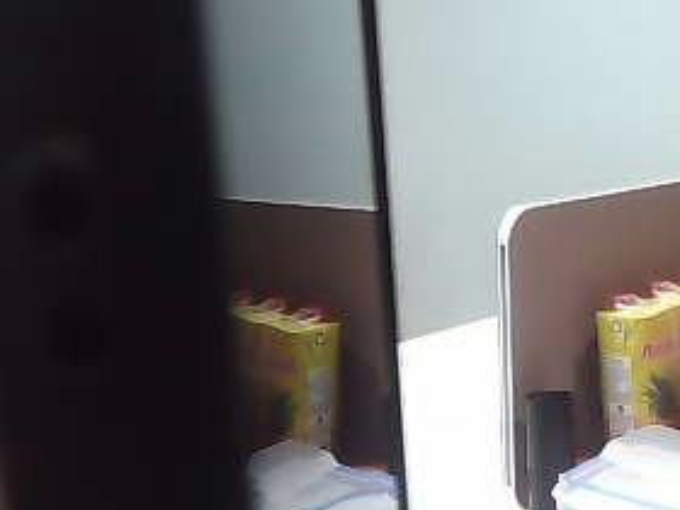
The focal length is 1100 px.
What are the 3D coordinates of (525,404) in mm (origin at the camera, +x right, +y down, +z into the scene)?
(187, 151, 1097)

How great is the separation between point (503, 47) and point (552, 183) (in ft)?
1.273

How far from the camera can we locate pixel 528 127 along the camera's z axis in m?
2.871

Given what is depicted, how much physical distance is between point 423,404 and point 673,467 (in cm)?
72.1

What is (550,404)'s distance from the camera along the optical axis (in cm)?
107.5

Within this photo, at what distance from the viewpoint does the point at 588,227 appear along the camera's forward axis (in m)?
1.145

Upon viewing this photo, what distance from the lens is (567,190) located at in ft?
9.189

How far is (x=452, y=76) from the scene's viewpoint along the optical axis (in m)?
3.050

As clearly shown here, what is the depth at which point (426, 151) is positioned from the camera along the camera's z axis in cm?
315.9

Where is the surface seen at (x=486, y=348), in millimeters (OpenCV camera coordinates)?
(265, 169, 1972)

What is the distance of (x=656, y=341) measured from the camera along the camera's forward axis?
112.3cm

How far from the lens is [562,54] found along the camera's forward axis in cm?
275.6
